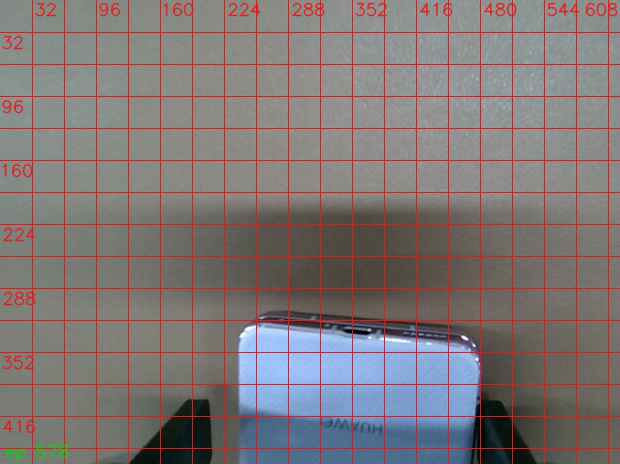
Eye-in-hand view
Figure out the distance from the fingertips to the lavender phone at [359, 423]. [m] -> It's 0.027 metres.
